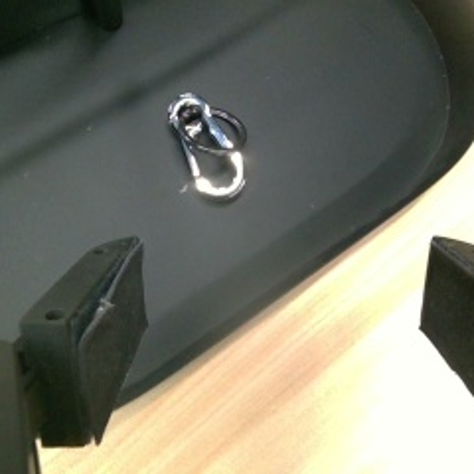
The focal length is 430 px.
Hey, how wide's the silver carabiner, in centimetres? Tell me briefly. -> roughly 3cm
what depth is the black tray at
(in centimetres) Tell me briefly. -> 17cm from the camera.
Checking: how far is the silver carabiner from my camera right now, in centimetres? Tell me briefly. -> 19cm.
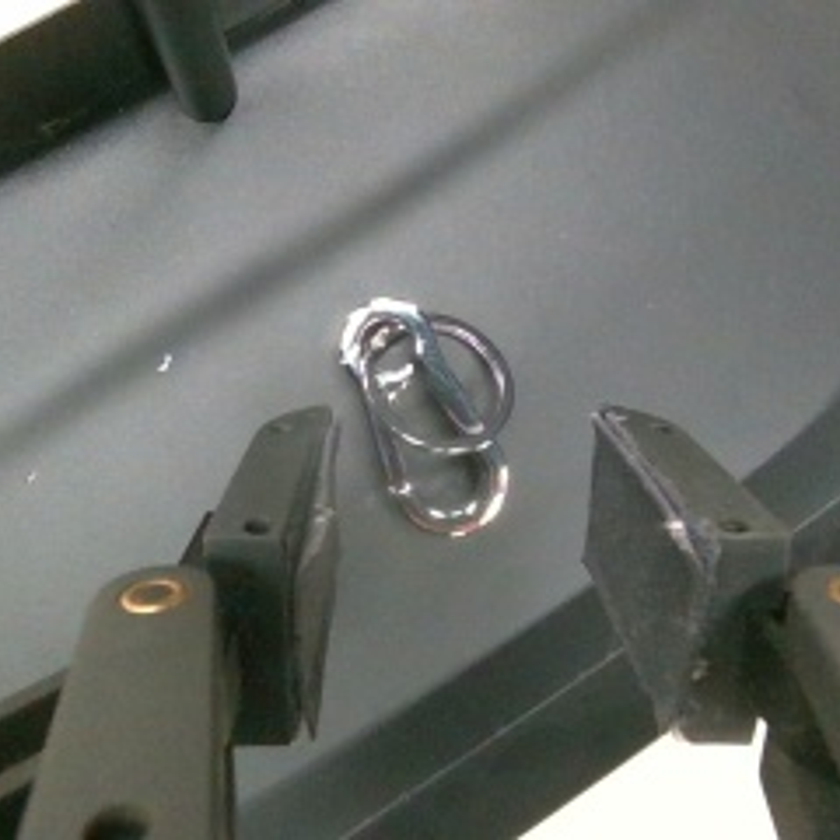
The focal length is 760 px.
Hey, how wide's the small silver clip, in centimetres? Tell me briefly. -> roughly 3cm
what depth is the small silver clip at
(in centimetres) Tell me briefly. -> 15cm from the camera.
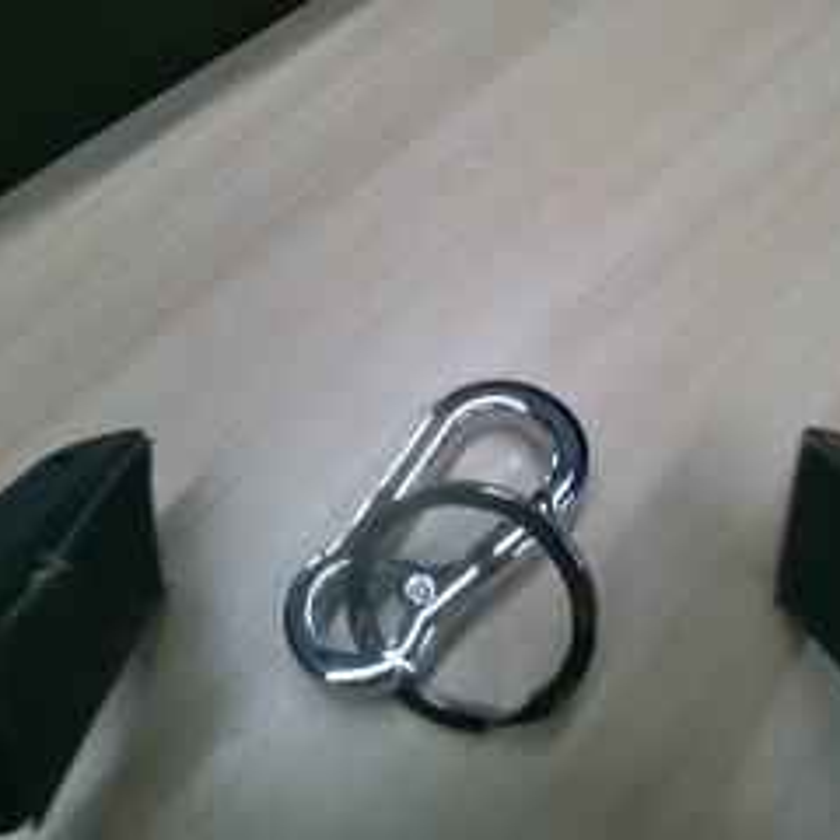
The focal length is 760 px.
Hey, how wide's the shiny metal carabiner clip, in centimetres? Tell me briefly. -> roughly 4cm
what depth is the shiny metal carabiner clip at
(in centimetres) Tell me briefly. -> 10cm from the camera.
